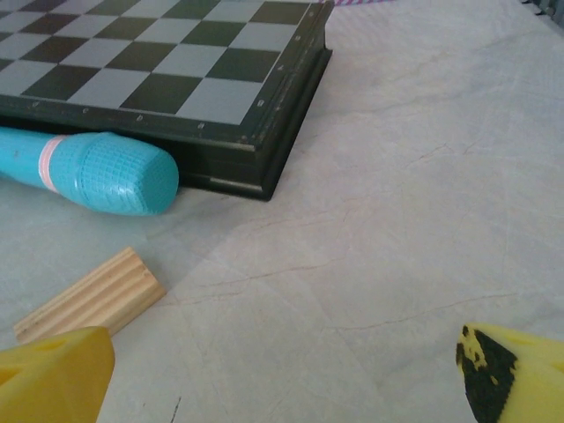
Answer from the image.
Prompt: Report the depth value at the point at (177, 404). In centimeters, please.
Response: I'd estimate 14.1 cm.

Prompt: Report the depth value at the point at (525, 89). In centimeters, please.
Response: I'd estimate 25.4 cm.

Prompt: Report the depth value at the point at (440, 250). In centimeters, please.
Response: I'd estimate 17.6 cm.

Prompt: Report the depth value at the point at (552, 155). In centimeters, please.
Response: I'd estimate 21.1 cm.

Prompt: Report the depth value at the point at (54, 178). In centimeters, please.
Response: I'd estimate 18.9 cm.

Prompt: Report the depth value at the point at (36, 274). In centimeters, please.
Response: I'd estimate 18.7 cm.

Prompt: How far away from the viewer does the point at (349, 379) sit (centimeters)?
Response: Estimated at 14.2 cm.

